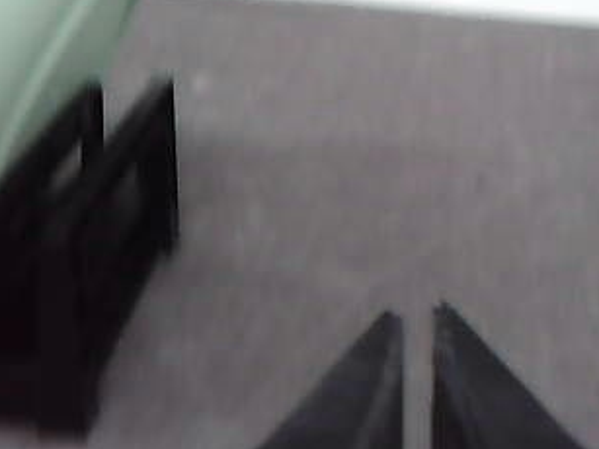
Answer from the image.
larger camera distance the spot at pixel 252,47 or the spot at pixel 139,303: The spot at pixel 252,47
estimated depth of the spot at pixel 475,186: 0.460 metres
distance from the spot at pixel 118,426 to the spot at pixel 252,47: 0.353 metres
the spot at pixel 118,426 distance from viewpoint: 0.317 metres
distance camera to the spot at pixel 547,92: 0.569 metres
camera-to-spot at pixel 92,133 distance: 0.350 metres
the spot at pixel 512,246 camera depth: 0.412 metres
